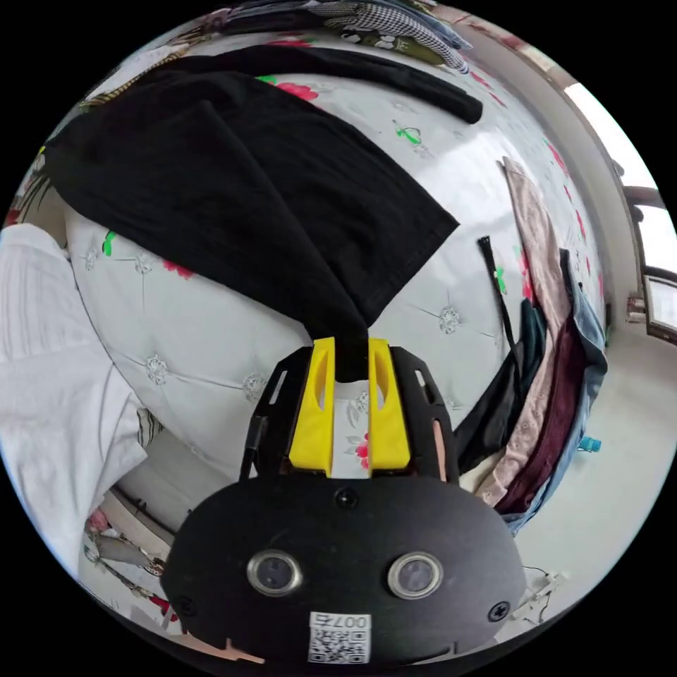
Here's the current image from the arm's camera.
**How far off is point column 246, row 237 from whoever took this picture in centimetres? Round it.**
Around 14 cm.

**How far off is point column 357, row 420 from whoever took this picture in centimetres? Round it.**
Around 19 cm.

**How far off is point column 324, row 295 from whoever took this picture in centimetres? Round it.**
Around 15 cm.

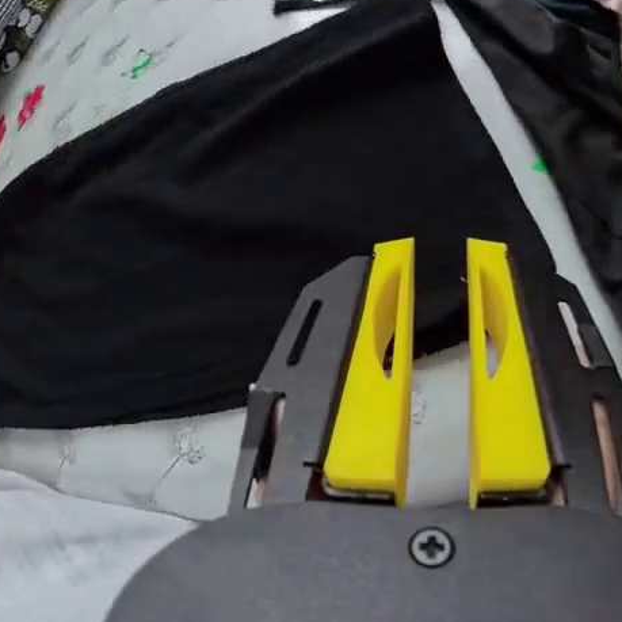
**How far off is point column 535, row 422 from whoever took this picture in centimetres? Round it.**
Around 6 cm.

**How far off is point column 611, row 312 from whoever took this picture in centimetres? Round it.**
Around 18 cm.

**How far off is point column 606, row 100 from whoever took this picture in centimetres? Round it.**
Around 17 cm.

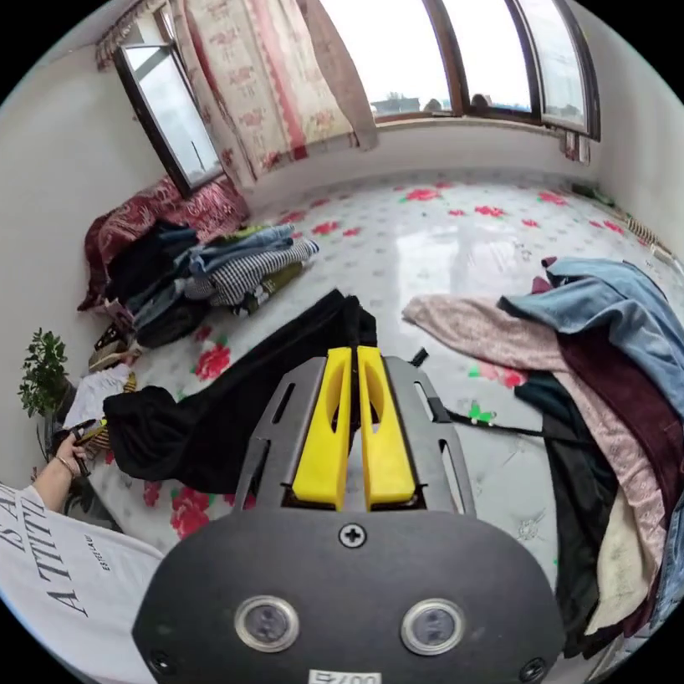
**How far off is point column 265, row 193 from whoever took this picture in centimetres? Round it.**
Around 134 cm.

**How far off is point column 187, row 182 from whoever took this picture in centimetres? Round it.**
Around 101 cm.

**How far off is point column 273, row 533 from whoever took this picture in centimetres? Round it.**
Around 4 cm.

